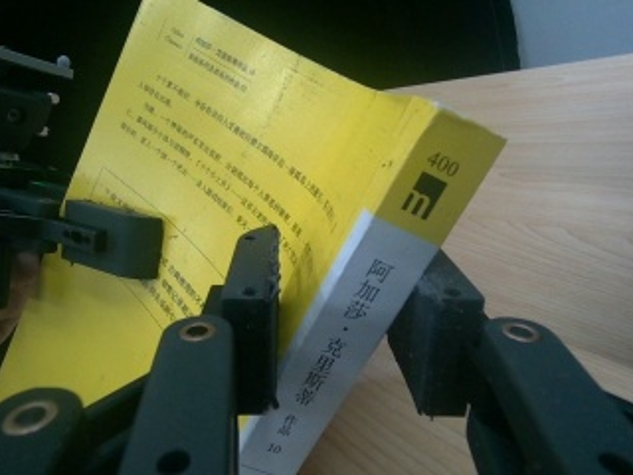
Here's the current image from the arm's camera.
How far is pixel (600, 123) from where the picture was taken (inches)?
13.2 inches

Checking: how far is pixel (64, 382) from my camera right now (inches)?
7.2 inches

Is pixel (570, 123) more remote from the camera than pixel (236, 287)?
yes

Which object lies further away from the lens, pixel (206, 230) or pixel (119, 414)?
pixel (206, 230)

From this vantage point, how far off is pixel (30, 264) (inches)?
7.8 inches

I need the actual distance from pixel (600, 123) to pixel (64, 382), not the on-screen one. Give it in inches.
15.4 inches

